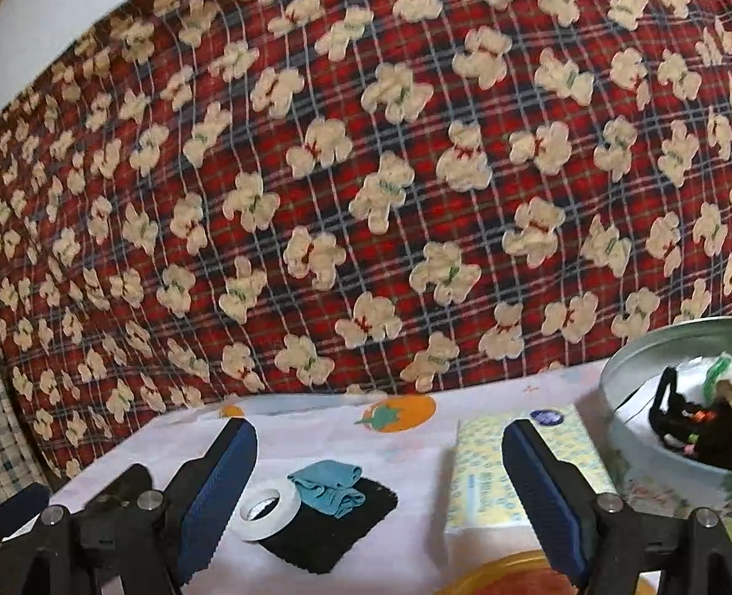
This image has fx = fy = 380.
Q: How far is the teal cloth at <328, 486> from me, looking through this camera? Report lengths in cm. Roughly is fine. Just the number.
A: 25
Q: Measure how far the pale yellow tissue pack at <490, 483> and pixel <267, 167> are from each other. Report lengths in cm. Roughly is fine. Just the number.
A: 39
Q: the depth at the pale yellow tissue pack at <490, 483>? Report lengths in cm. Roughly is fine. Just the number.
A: 18
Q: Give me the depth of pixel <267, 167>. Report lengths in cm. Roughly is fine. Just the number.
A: 41
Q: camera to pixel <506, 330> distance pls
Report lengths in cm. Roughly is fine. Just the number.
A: 41
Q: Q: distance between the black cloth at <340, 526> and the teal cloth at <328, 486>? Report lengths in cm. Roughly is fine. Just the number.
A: 3
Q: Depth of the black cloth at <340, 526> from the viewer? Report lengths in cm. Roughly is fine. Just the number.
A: 22
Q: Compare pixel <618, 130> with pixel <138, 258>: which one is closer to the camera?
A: pixel <618, 130>
